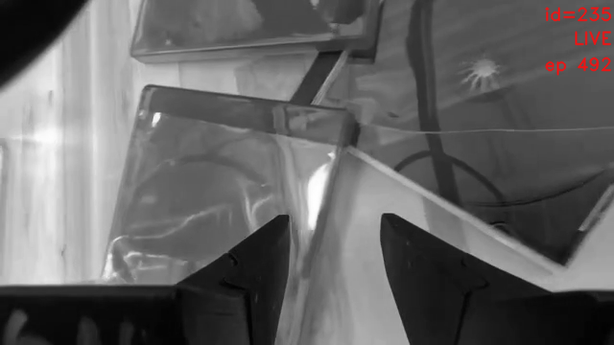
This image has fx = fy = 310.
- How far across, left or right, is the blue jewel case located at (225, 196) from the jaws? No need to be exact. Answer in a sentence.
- The side-to-side move that centers the gripper on the blue jewel case located at (225, 196) is 5 centimeters left.
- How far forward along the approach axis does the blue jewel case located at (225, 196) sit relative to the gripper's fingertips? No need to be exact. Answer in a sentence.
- In the pointing direction, the distance still to close between the jaws and the blue jewel case located at (225, 196) is 5 centimeters.
